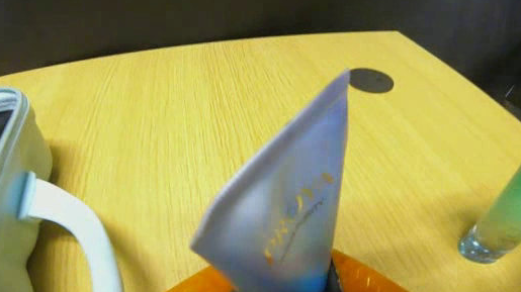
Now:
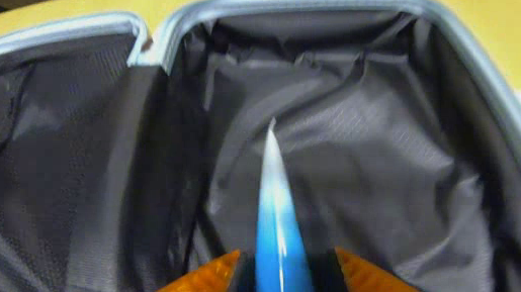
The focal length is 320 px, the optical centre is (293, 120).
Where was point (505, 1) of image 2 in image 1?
[274, 52]
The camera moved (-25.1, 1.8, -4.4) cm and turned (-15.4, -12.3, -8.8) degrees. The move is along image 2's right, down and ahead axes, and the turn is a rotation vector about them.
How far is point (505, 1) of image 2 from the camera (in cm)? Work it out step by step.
Same point in image 1: (274, 52)
Lens distortion: too large to triangulate
Depth by eye: about 38.8 cm
